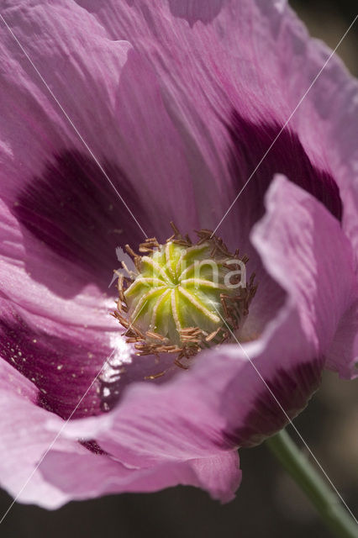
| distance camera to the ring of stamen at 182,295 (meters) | 0.27 |
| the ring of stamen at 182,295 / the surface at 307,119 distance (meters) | 0.06 |
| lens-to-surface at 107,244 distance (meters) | 0.29 |
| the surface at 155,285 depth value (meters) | 0.27 |
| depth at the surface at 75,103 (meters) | 0.27 |
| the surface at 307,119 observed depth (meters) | 0.22 |
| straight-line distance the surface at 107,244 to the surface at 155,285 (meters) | 0.02 |
